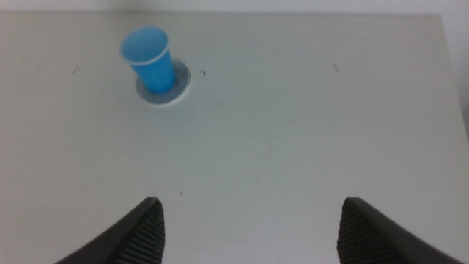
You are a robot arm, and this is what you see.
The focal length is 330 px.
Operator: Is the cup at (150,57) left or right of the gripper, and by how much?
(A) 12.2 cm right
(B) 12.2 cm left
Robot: (B) 12.2 cm left
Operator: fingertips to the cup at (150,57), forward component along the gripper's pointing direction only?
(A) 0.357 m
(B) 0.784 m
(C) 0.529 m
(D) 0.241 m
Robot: (A) 0.357 m
